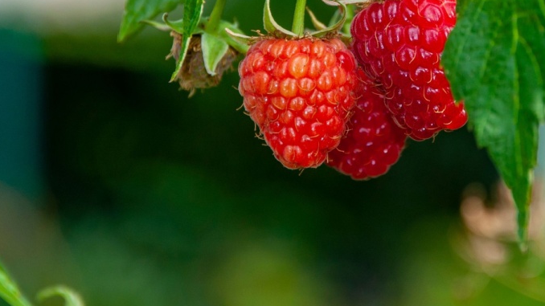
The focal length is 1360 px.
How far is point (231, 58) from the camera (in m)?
0.23
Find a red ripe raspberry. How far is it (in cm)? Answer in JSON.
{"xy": [411, 56], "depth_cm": 20.4}
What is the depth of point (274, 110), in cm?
21.0
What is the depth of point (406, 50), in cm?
20.5
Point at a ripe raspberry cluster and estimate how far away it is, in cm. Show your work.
Position in the image: (358, 85)
Edges: (262, 131), (455, 23)
Size in the image = √((455 - 262)² + (131 - 23)²) = 221 px
True size ≈ 3.5 cm
Depth = focal length × true size / size in the image = 1360 × 3.5 / 221 = 21.5 cm
